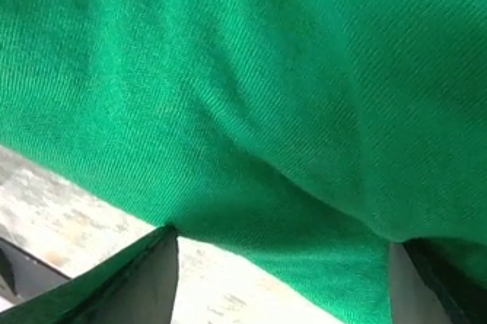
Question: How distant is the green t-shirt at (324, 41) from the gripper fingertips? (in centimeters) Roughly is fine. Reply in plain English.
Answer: The straight-line distance between the gripper tips and the green t-shirt is 7 cm.

